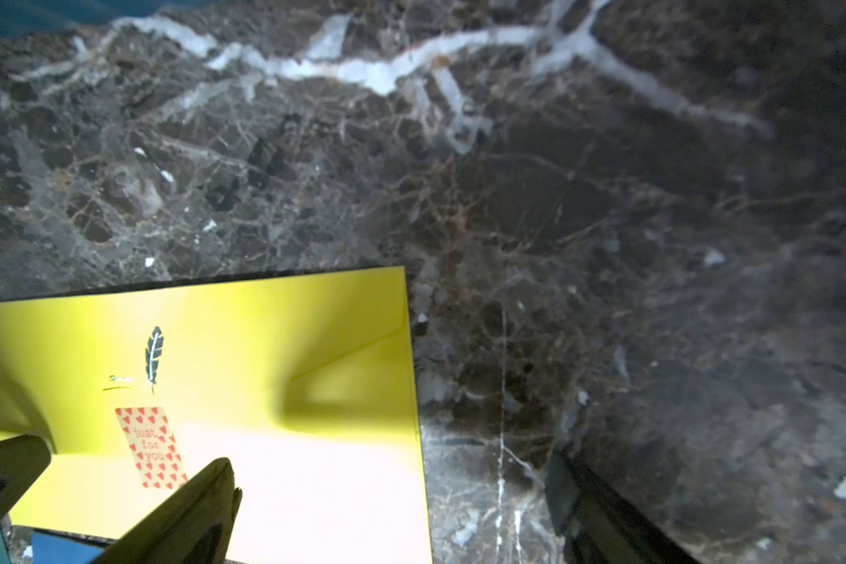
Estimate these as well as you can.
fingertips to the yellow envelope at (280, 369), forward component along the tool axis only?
about 23 mm
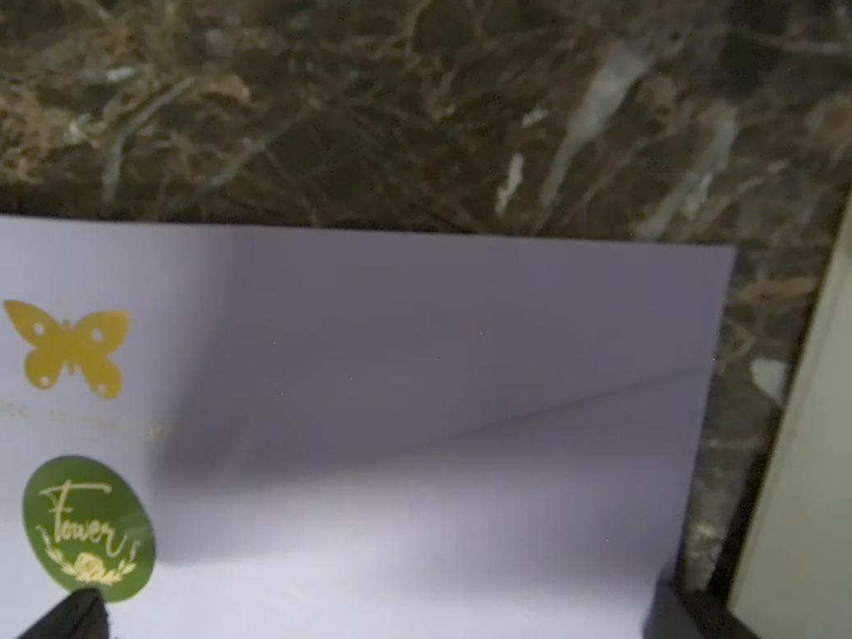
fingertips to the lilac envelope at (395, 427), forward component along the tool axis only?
about 15 mm
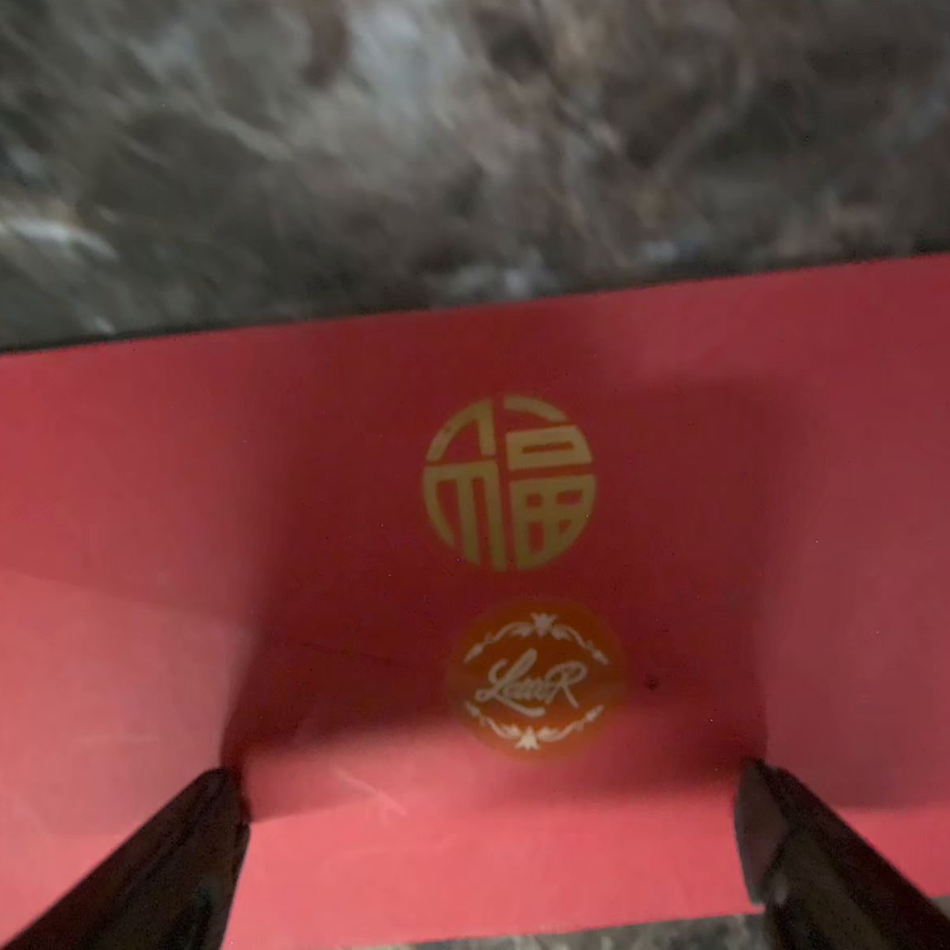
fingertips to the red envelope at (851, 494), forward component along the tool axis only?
about 12 mm
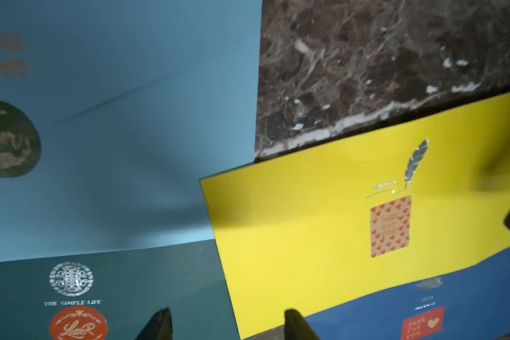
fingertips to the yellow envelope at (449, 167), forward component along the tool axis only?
about 68 mm
